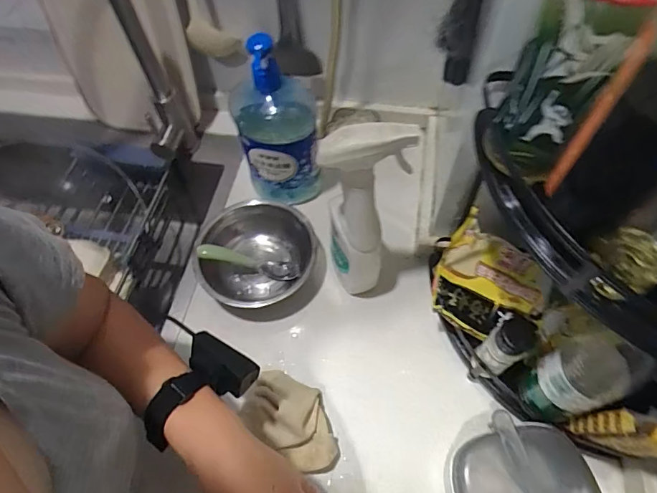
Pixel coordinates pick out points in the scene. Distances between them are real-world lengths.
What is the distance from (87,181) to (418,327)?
642 mm

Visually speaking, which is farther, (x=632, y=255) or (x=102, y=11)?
(x=102, y=11)

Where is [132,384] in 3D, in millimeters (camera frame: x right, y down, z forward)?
(-164, 115, 355)

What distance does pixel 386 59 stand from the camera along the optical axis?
70.9cm

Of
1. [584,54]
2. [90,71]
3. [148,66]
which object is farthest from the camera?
[90,71]

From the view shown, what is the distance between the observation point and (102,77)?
67.9cm

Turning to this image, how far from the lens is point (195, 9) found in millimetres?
615

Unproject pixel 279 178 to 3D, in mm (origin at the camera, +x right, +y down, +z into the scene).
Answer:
(-73, -101, 633)

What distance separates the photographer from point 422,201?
2.236ft

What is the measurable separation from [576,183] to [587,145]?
31 millimetres

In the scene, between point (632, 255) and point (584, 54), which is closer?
point (584, 54)

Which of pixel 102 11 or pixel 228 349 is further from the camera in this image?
pixel 102 11

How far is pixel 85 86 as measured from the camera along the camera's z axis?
2.359 feet

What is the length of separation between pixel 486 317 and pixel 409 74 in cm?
42.2

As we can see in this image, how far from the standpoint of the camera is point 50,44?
68.3 centimetres

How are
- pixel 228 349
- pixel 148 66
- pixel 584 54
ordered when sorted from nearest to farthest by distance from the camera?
pixel 584 54
pixel 228 349
pixel 148 66

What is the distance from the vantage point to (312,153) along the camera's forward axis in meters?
0.603

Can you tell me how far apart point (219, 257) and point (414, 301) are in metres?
0.277

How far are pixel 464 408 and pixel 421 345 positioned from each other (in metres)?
0.091

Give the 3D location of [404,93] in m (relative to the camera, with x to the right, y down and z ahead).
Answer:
(0.132, -0.267, 0.742)

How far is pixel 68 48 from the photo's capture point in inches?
26.32

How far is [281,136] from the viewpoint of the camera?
60.1 cm

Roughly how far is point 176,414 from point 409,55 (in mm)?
600
